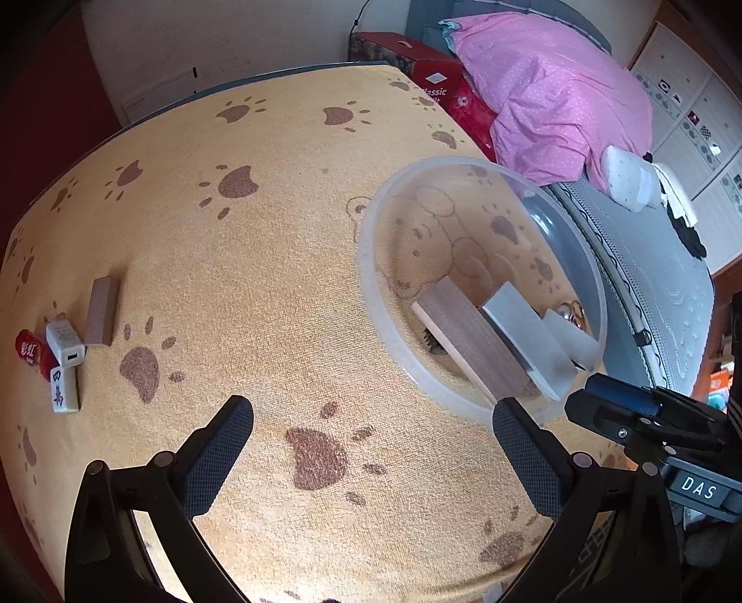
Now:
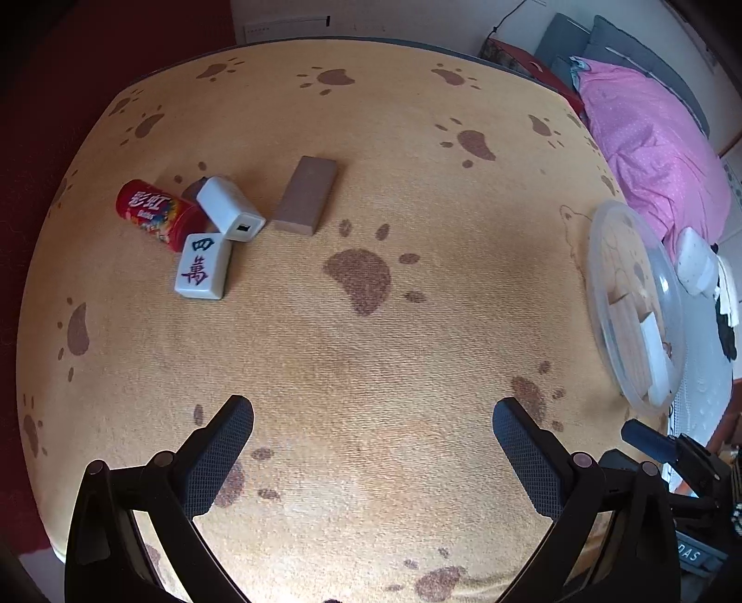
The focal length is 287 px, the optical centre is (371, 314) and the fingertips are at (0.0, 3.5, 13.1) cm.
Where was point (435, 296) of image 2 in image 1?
[191, 371]
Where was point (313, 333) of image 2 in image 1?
[125, 423]
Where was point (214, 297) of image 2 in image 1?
[75, 410]
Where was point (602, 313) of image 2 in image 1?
[389, 322]
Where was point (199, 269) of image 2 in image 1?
[59, 394]
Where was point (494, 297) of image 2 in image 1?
[247, 352]
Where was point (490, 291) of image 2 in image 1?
[242, 348]
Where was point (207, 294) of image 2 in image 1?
[69, 410]
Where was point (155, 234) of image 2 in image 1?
[38, 372]
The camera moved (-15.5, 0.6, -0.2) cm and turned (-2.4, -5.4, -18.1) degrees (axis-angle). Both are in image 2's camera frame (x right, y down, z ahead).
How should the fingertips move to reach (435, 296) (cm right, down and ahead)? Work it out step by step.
In image 1: (191, 371)
Lens distortion: too large to triangulate
Estimated depth ≈ 18.2 cm
Right of the camera = (x - centre x) × depth / focal length = (435 - 371) × 18.2 / 287 = 4.1 cm
Down from the camera = (y - centre y) × depth / focal length = (296 - 314) × 18.2 / 287 = -1.1 cm
Offset = (right, down, depth) - fingertips = (4.1, -1.1, 18.2) - (0.0, 3.5, 13.1) = (4.1, -4.6, 5.1) cm
Between the fingers? no
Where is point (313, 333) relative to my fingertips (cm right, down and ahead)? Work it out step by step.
In image 1: (125, 423)
Lens distortion: too large to triangulate
Estimated depth ≈ 16.7 cm
Right of the camera = (x - centre x) × depth / focal length = (313 - 371) × 16.7 / 287 = -3.4 cm
Down from the camera = (y - centre y) × depth / focal length = (333 - 314) × 16.7 / 287 = 1.1 cm
Offset = (right, down, depth) - fingertips = (-3.4, 1.1, 16.7) - (0.0, 3.5, 13.1) = (-3.4, -2.4, 3.6) cm
Between the fingers? no
